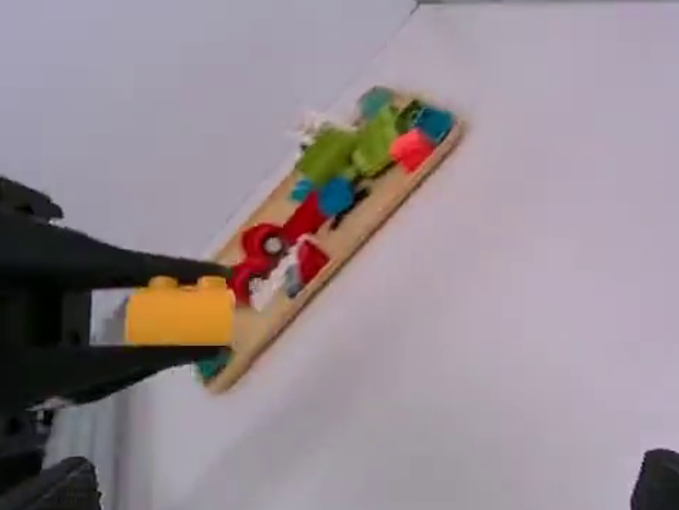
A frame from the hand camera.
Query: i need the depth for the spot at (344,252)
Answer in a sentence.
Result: The camera sees the spot at (344,252) at a depth of 54.7 cm.
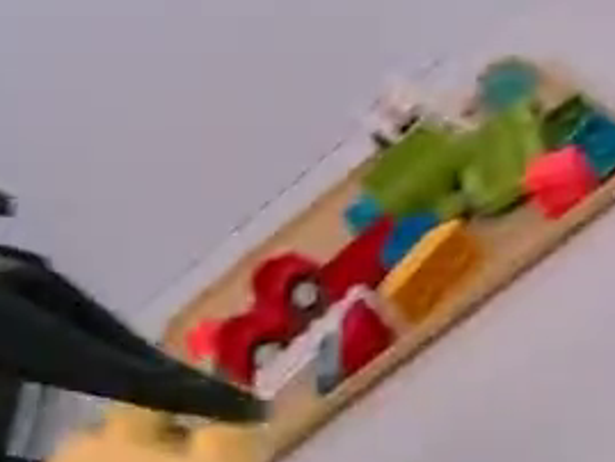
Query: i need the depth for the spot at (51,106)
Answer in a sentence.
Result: The camera sees the spot at (51,106) at a depth of 81.7 cm.
